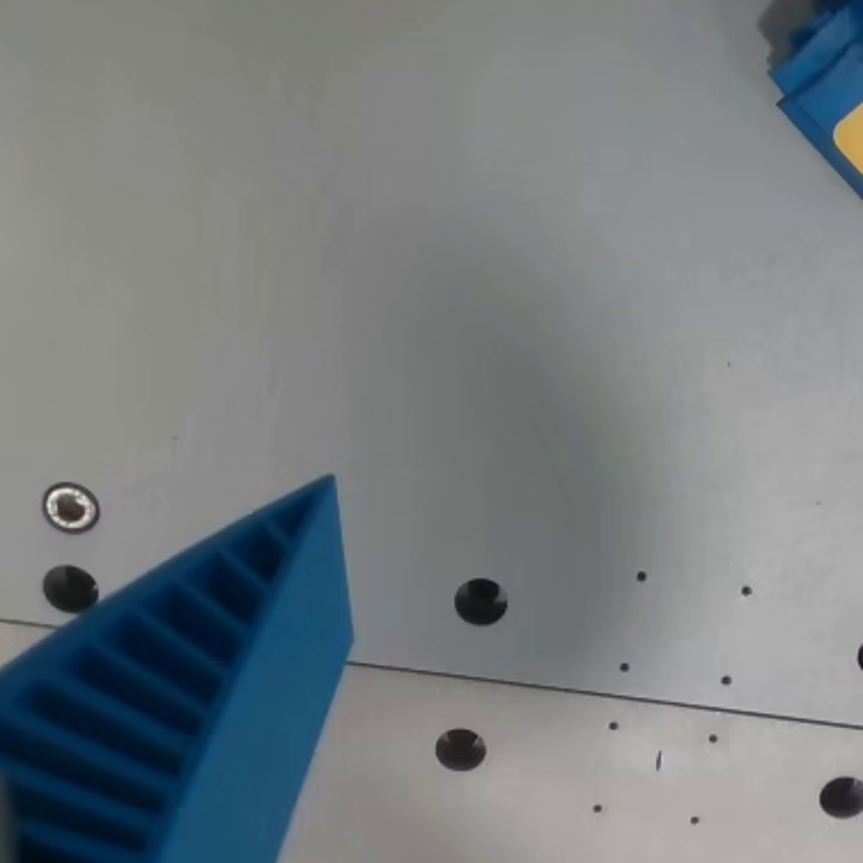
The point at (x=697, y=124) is 0.0 centimeters above the tabletop.
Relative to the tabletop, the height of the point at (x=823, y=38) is 2.5 centimeters.
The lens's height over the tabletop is 41.3 centimeters.
